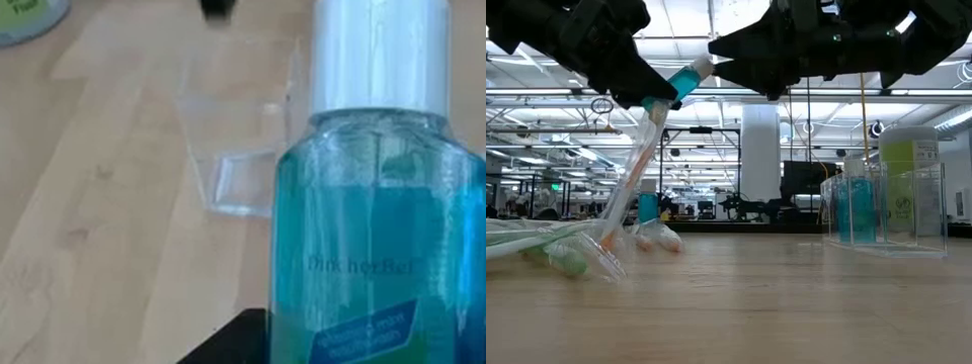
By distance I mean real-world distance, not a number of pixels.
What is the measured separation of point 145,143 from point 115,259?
0.326 ft

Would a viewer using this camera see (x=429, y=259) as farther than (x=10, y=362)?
No

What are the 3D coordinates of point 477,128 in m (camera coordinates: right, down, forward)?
(0.153, -0.035, 0.378)

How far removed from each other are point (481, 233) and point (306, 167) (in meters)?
0.03

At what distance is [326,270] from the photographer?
8.4 centimetres

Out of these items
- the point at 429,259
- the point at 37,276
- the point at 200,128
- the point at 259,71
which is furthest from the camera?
the point at 259,71

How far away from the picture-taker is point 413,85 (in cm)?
8.7

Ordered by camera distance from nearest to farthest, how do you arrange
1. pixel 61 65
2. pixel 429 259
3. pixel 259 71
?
pixel 429 259
pixel 259 71
pixel 61 65

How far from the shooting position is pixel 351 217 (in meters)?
0.08

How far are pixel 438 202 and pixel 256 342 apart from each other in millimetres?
34

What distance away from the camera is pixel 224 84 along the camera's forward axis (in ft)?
1.48

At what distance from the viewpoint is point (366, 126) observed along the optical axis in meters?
0.09

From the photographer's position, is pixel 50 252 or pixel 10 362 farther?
pixel 50 252

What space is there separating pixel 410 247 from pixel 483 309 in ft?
0.05

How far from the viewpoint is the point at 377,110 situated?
0.09 metres

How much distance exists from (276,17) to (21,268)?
29.2cm

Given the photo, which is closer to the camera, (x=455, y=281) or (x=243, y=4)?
(x=455, y=281)

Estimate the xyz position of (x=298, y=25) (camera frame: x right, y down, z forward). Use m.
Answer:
(0.047, -0.128, 0.497)

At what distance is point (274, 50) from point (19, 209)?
22.0 centimetres

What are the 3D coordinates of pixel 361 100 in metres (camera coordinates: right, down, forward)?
(0.017, -0.012, 0.087)

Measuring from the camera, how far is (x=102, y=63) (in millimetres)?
490

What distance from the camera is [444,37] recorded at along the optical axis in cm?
9.2

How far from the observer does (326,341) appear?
0.08m
